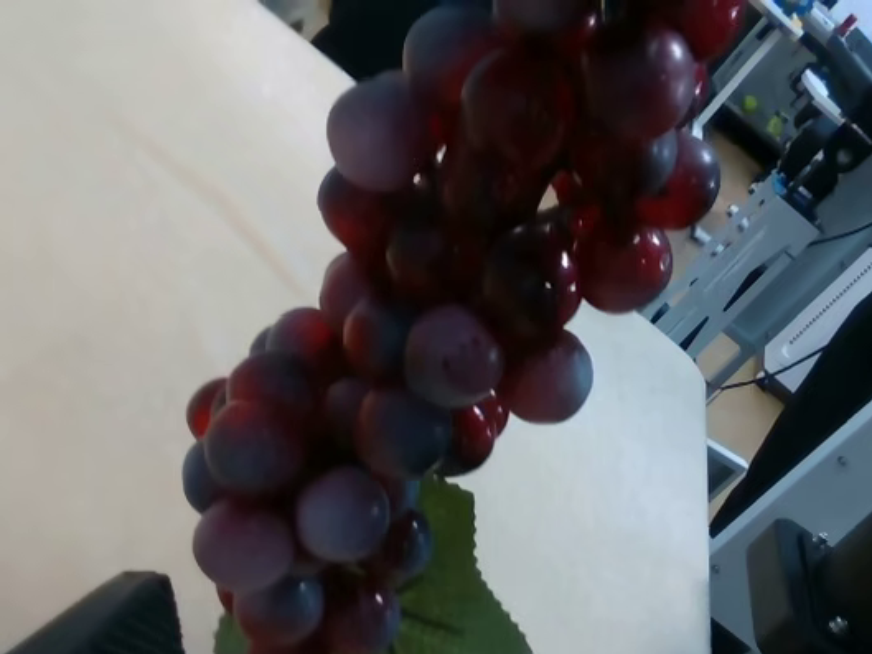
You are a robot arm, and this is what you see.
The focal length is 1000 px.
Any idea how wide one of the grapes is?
1.7 centimetres
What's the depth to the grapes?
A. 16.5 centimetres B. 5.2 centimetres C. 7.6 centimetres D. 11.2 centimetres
A. 16.5 centimetres
